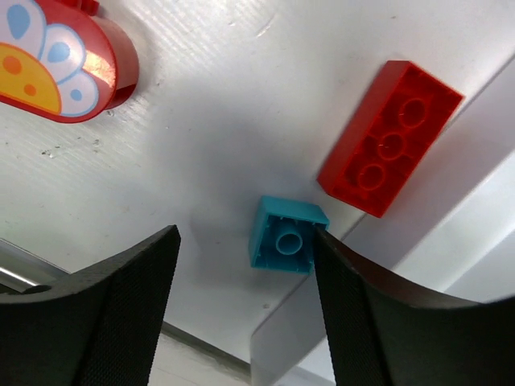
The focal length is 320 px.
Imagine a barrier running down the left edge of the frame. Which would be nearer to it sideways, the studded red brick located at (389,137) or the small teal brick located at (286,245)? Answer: The small teal brick.
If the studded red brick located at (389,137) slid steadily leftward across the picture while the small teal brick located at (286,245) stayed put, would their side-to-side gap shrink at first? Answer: Yes.
